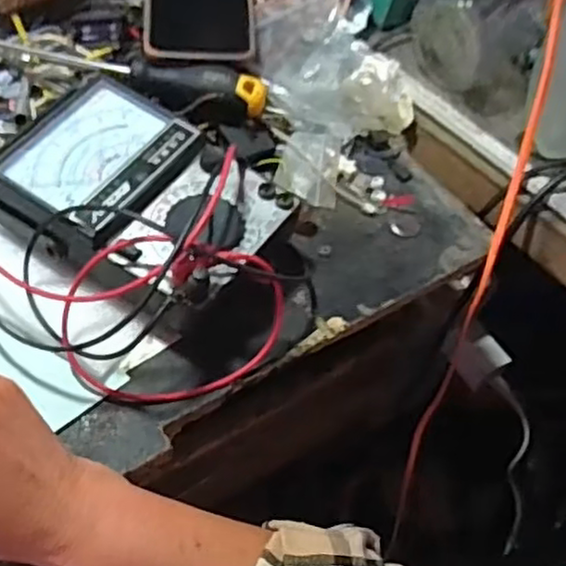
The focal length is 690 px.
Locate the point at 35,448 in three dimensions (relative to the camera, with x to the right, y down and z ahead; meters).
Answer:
(-0.118, 0.078, 0.308)

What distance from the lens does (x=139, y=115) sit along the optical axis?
467 mm

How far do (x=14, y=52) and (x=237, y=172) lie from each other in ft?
0.741

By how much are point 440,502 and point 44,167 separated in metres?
0.595

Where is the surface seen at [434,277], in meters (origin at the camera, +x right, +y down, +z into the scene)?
(0.094, 0.001, 0.487)

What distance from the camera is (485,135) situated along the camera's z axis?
1.816 feet

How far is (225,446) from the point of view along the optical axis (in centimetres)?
48.4

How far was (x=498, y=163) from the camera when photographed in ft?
1.790

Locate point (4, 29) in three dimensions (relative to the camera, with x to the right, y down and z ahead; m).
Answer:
(-0.219, -0.193, 0.555)

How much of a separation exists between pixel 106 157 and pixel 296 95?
0.172 meters

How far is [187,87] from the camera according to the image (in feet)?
1.669

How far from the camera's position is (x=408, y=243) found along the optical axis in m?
0.504

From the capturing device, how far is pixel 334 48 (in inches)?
22.61

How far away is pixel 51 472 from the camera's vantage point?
0.311 metres

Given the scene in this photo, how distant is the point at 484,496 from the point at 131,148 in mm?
560

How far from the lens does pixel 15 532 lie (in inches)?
11.47
